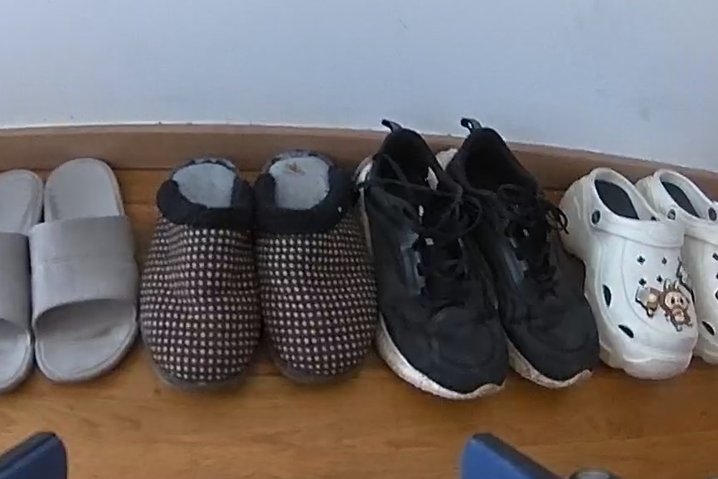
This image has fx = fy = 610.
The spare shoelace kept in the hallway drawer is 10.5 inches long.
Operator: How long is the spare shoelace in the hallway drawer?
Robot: 10.5 inches
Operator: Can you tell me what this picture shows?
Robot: Grey slides, dotted slippers, black lace-up sneakers and white clogs stand in a row on a wooden floor against a pale wall, with blue gripper tips at the bottom edge.
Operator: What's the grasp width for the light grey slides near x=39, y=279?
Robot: Approx. 9.0 cm
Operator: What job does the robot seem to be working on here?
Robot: Arranging footwear along a wall
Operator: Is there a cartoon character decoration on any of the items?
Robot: Yes, one of the white clogs has a cartoon character charm on it.
